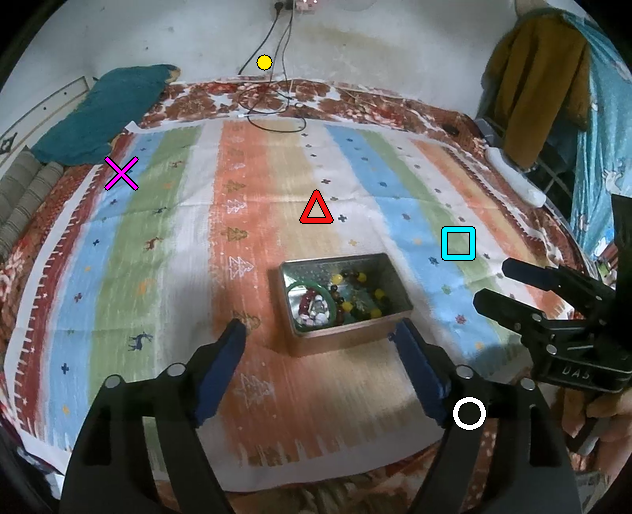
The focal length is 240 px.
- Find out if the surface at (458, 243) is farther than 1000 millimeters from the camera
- no
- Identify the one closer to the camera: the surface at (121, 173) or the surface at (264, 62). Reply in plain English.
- Closer: the surface at (121, 173)
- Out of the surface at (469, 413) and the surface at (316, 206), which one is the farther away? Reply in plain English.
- The surface at (316, 206) is further away.
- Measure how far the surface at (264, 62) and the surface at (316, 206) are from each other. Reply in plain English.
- Approximately 829 millimeters.
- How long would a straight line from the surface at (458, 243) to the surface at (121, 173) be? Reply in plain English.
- My estimate is 786 millimeters.
